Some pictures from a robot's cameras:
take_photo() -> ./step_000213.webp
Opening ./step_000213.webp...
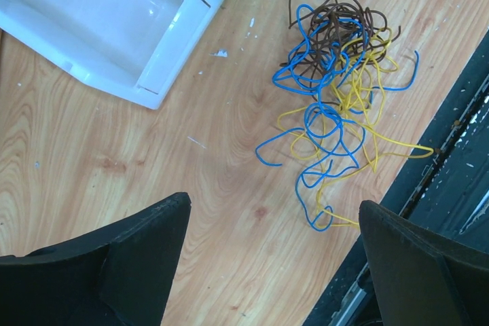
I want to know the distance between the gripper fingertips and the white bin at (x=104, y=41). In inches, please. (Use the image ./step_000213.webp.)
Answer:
10.0 inches
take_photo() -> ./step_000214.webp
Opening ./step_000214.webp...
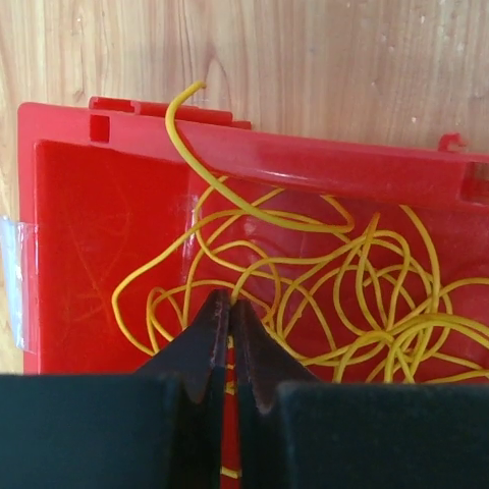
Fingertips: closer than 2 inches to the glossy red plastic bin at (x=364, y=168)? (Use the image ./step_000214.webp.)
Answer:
no
